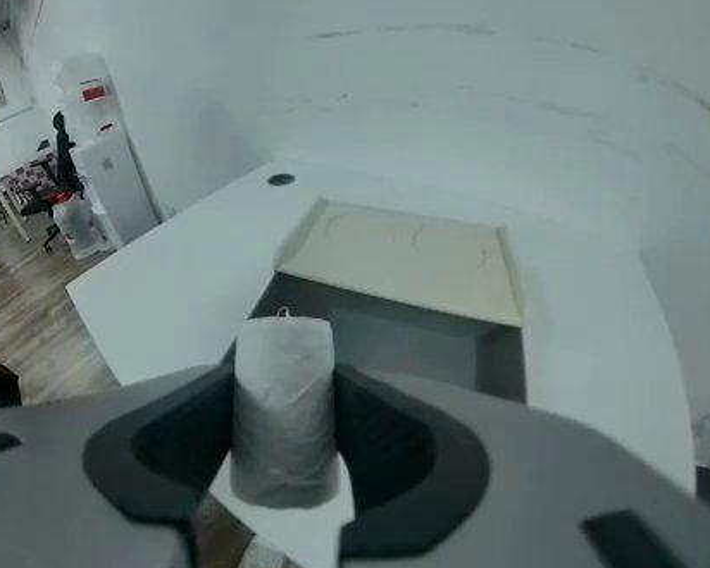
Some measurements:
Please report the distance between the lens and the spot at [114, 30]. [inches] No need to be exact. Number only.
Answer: 18
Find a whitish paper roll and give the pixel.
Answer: [286, 401]
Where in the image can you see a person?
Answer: no person in view
